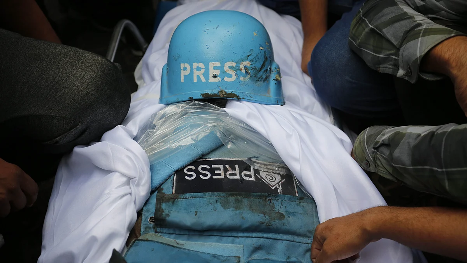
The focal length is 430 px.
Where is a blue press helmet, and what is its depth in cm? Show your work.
Pixel: (221, 60)
Endpoints: (167, 58), (278, 65)
Span in the image = √((278 - 167)² + (65 - 58)²) = 111 px
True span ≈ 24.0 cm
Distance = focal length · true span / span in the image = 430 · 24.0 / 111 = 93.0 cm
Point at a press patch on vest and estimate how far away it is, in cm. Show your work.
Pixel: (234, 177)
Endpoints: (174, 176), (294, 180)
Span in the image = √((294 - 174)² + (180 - 176)²) = 120 px
True span ≈ 23.2 cm
Distance = focal length · true span / span in the image = 430 · 23.2 / 120 = 83.1 cm
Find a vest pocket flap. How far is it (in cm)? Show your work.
Pixel: (238, 213)
Endpoints: (155, 209), (316, 216)
Span in the image = √((316 - 155)² + (216 - 209)²) = 161 px
True span ≈ 29.5 cm
Distance = focal length · true span / span in the image = 430 · 29.5 / 161 = 78.8 cm
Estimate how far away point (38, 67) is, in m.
0.844
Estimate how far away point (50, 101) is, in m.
0.828
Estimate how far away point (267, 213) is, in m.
0.800
